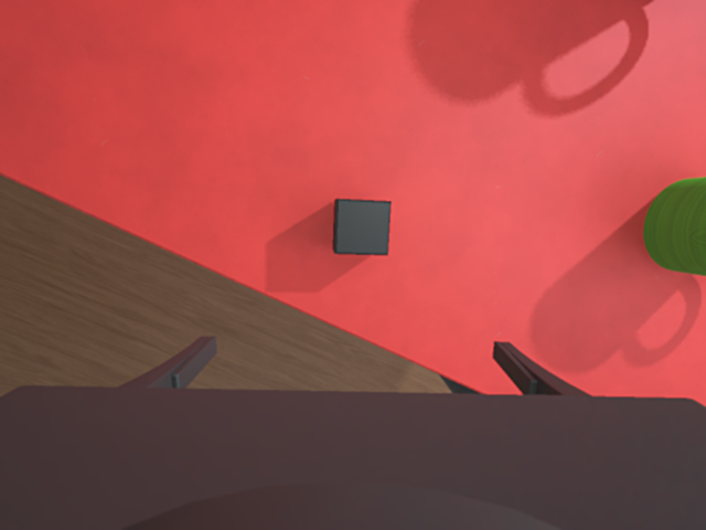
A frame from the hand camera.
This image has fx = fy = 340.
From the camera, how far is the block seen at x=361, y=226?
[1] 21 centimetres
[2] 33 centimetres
[1]
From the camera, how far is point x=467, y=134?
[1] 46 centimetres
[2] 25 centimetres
[2]
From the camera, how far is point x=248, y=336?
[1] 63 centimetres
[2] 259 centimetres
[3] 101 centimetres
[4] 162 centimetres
[3]
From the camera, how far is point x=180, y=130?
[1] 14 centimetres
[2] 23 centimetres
[2]
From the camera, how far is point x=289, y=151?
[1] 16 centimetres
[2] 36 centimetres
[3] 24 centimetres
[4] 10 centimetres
[3]
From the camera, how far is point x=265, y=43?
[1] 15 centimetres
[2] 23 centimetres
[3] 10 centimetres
[2]
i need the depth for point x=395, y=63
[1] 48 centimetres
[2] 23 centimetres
[2]
